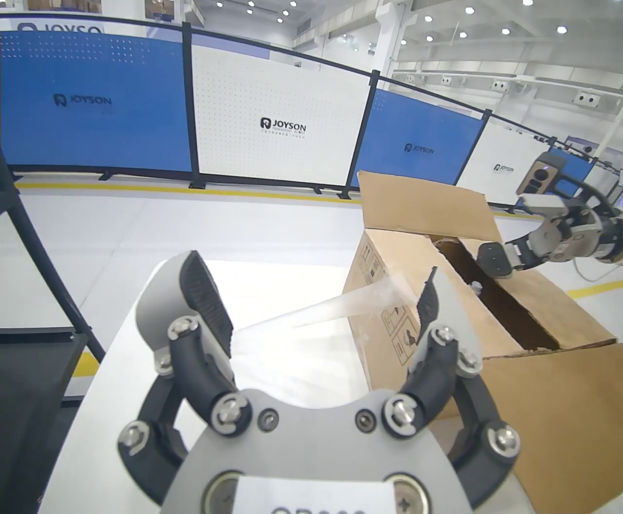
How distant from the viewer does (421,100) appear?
7.216ft

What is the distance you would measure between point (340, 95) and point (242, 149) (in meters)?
0.986

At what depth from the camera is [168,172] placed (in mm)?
1995

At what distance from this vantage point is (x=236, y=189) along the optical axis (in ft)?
7.365

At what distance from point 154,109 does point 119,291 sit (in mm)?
1475

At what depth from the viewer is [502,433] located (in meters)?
0.064

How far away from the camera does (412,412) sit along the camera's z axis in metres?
0.057

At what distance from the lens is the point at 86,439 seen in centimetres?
22.4

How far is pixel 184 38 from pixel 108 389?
221.7cm

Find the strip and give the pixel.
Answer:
(340,304)

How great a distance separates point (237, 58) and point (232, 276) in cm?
199.6

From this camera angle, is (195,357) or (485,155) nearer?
(195,357)

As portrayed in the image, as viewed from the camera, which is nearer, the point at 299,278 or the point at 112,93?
the point at 299,278

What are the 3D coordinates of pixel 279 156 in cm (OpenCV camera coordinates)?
(-35.3, -95.5, 219.4)

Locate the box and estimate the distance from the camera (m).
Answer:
[384, 273], 0.300 m

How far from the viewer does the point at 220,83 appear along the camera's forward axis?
173.7cm

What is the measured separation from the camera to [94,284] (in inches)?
41.64

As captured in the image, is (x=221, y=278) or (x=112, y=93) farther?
(x=112, y=93)

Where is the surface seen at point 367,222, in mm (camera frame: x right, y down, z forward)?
(84, -58, 384)
